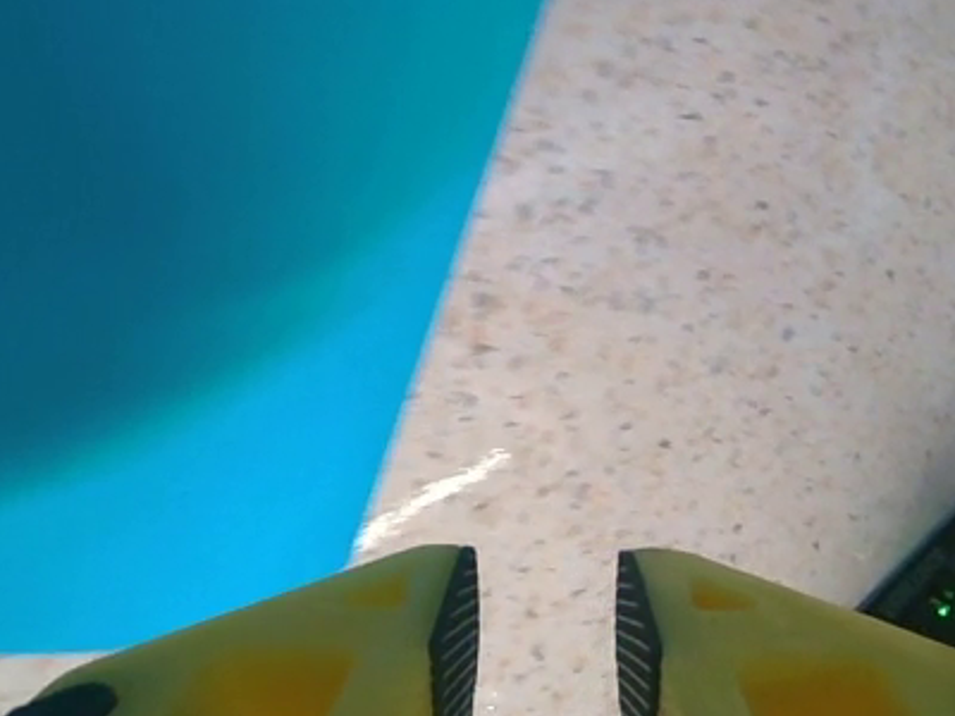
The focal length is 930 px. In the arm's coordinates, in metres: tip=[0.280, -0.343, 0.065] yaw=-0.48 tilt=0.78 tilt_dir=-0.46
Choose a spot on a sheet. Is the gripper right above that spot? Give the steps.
Sheet: pixel (130, 34)
Where the gripper would land: (274, 373)
Error right in the picture ≈ -0.011 m
Error up in the picture ≈ 0.049 m
Picture right, in the arm's axes = (cos(yaw), sin(yaw)) = (cos(-0.48), sin(-0.48)) = (0.887, -0.462)
Picture up, in the arm's axes = (-sin(yaw), cos(yaw)) = (0.462, 0.887)
Move = error right × picture right + error up × picture up = -0.011 × (0.887, -0.462) + 0.049 × (0.462, 0.887) = (0.013, 0.049) m
New position = tip + move = (0.280, -0.343) + (0.013, 0.049) = (0.293, -0.294) m
Distance to move = √(0.013² + 0.049²) = 0.051 m
Lined up (within 0.02 m)? 0.051 ≥ 0.02, so no
